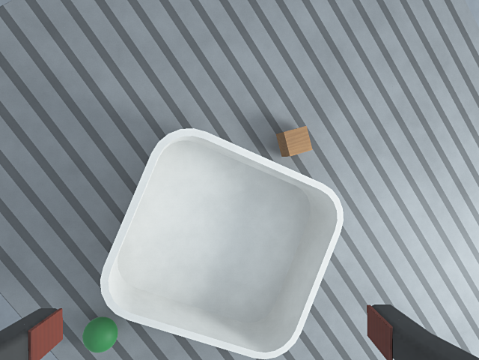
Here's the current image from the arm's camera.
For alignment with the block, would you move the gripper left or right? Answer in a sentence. To bring the tool in line with the block, nudge it right.
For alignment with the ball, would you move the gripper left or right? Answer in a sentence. To bring the tool in line with the ball, nudge it left.
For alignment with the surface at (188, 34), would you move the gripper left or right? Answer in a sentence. To bring the tool in line with the surface at (188, 34), nudge it left.
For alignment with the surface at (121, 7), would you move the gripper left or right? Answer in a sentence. To bring the tool in line with the surface at (121, 7), nudge it left.
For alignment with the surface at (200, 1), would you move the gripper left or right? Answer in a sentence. To bring the tool in line with the surface at (200, 1), nudge it left.
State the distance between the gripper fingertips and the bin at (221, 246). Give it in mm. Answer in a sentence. The straight-line distance between the gripper tips and the bin is 345 millimetres.
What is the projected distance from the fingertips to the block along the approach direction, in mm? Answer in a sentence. The along-axis distance from the fingertips to the block works out to 328 millimetres.
